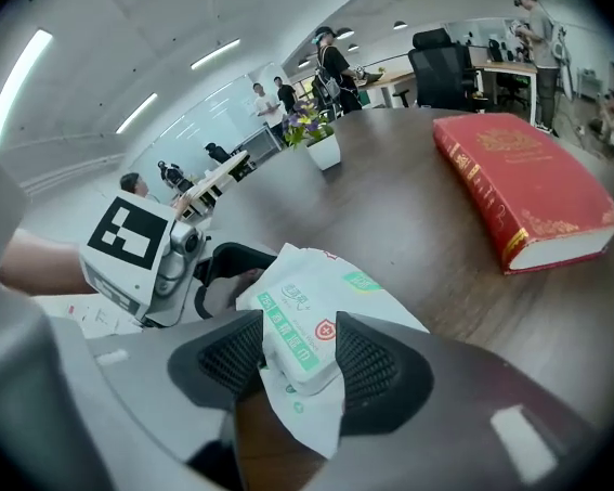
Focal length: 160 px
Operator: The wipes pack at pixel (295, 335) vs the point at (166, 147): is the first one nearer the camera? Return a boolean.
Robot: True
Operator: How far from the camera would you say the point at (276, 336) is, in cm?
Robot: Close to 13.0 centimeters.
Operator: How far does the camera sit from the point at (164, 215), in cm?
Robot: Maybe 12.1 centimeters.
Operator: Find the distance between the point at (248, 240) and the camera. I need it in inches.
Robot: The camera is 8.3 inches from the point at (248, 240).
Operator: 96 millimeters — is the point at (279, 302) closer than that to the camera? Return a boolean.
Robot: False
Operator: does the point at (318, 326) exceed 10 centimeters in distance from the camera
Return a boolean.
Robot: True
